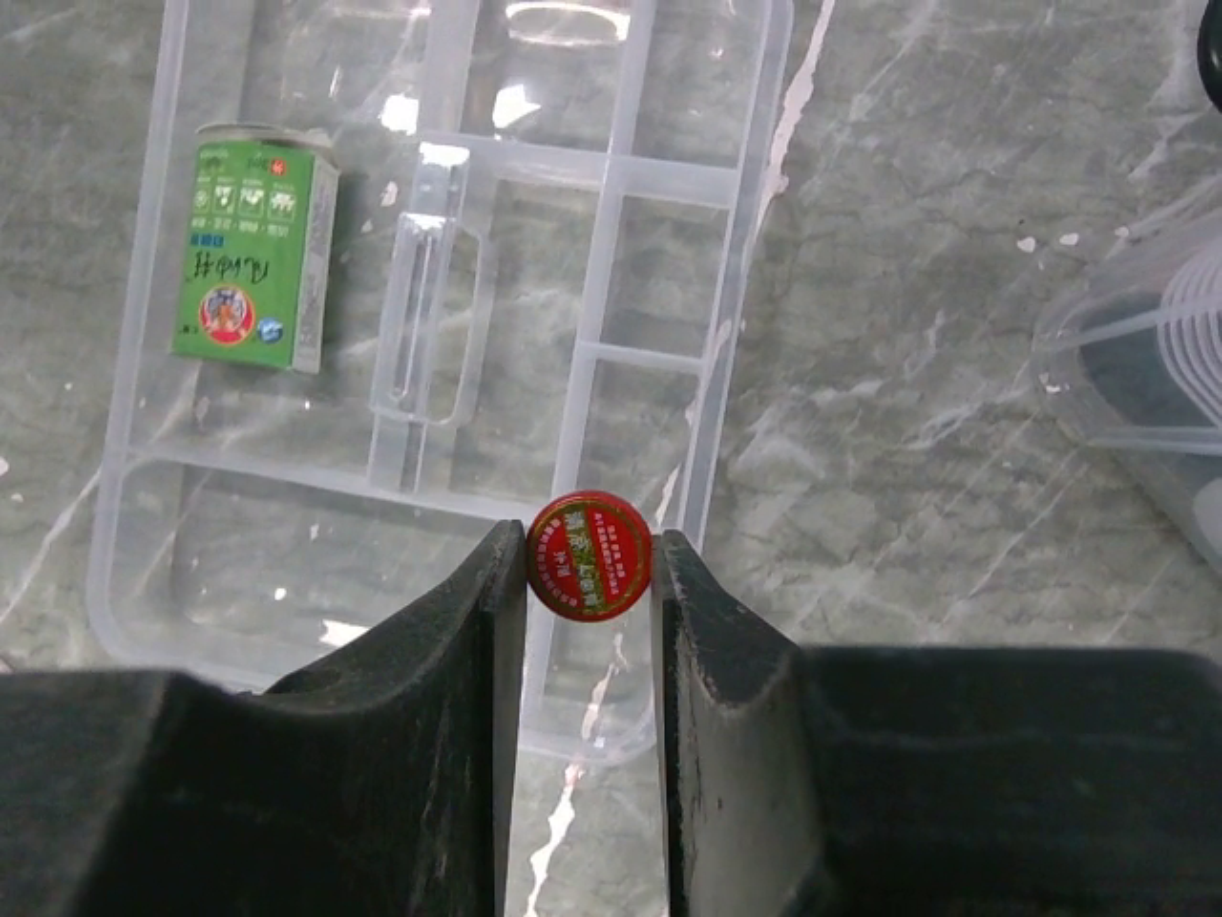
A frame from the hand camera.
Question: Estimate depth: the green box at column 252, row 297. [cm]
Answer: 19.1 centimeters

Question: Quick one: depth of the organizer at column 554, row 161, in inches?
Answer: 8.1 inches

